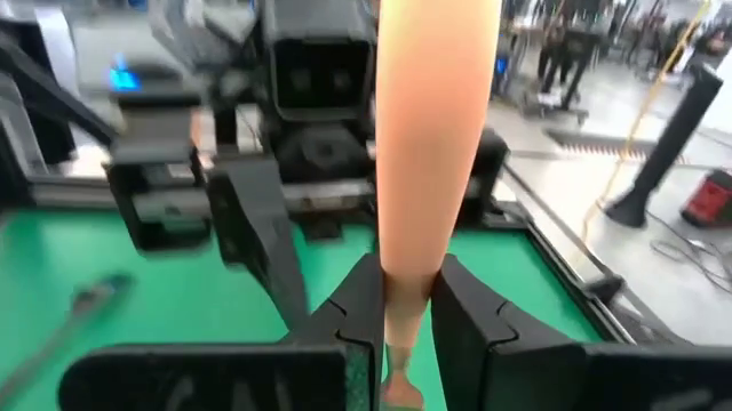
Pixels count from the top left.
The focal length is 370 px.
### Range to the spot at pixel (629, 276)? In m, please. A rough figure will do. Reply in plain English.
The distance from the camera to the spot at pixel (629, 276) is 1.95 meters.

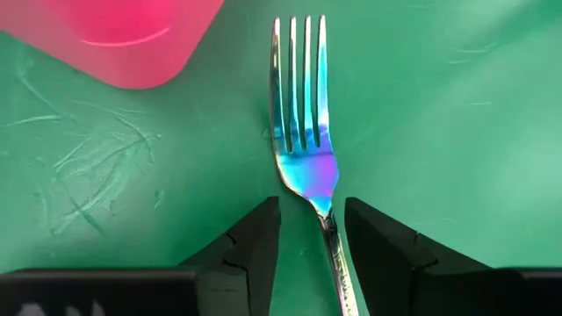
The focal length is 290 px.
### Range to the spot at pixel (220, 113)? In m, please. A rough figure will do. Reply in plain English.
The distance from the camera to the spot at pixel (220, 113) is 0.09 meters.

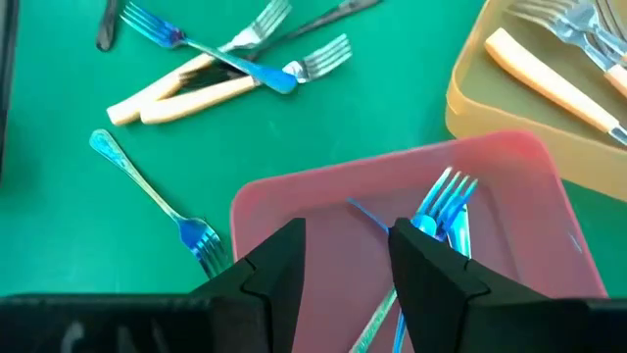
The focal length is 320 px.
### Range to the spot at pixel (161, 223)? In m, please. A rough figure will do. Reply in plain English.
The distance from the camera to the spot at pixel (161, 223) is 0.28 meters.

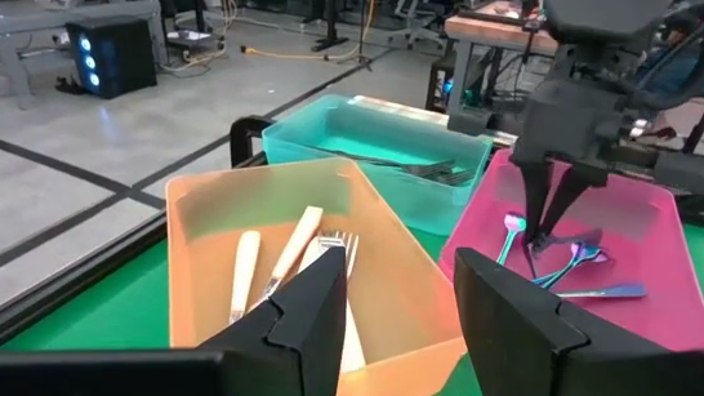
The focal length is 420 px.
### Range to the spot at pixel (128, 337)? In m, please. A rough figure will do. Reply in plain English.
The distance from the camera to the spot at pixel (128, 337) is 0.32 meters.

